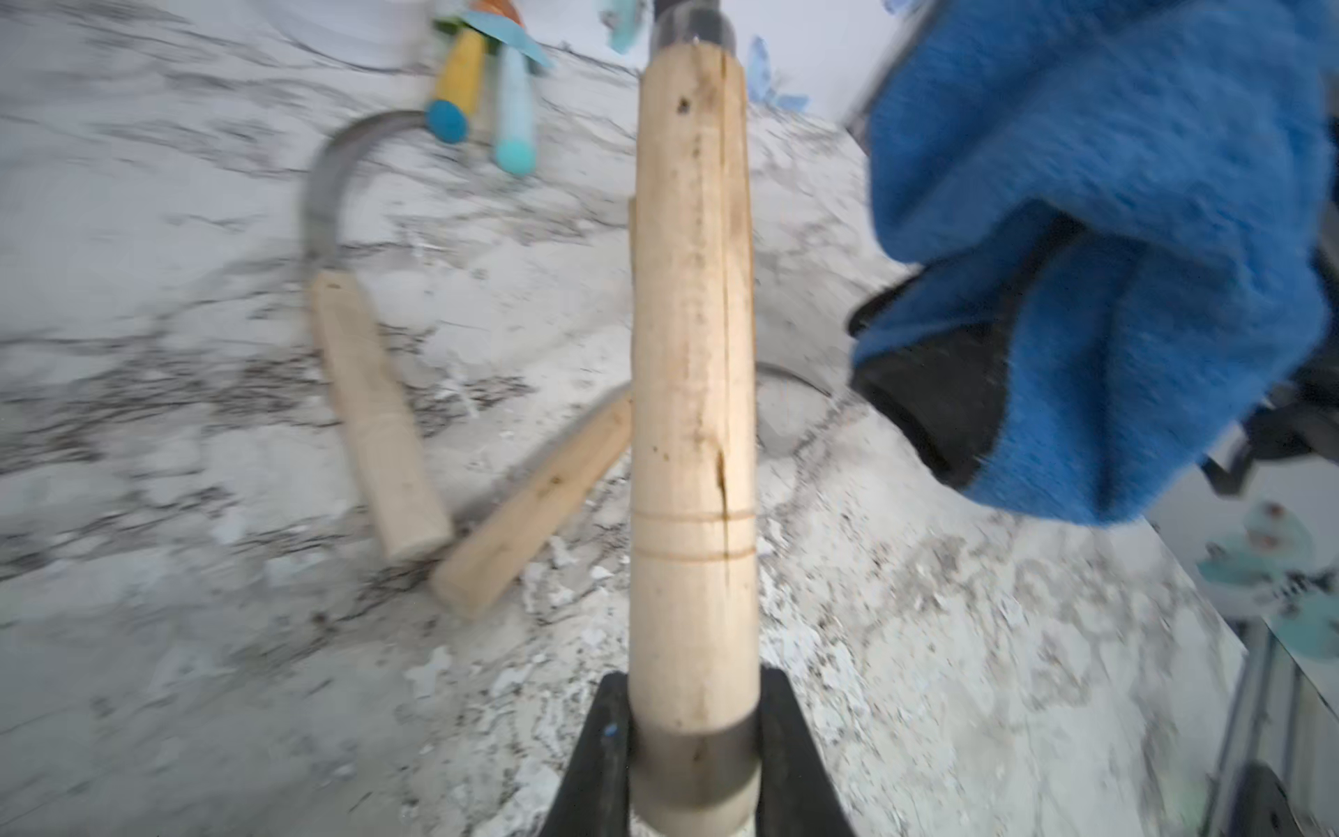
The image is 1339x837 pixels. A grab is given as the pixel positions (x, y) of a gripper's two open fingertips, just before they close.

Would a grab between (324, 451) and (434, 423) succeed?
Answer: Yes

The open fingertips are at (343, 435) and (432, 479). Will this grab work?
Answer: No

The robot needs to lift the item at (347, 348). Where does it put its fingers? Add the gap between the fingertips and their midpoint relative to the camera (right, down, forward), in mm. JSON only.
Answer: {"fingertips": [[307, 425], [434, 398]], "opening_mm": 47, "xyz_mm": [-128, -6, 201]}

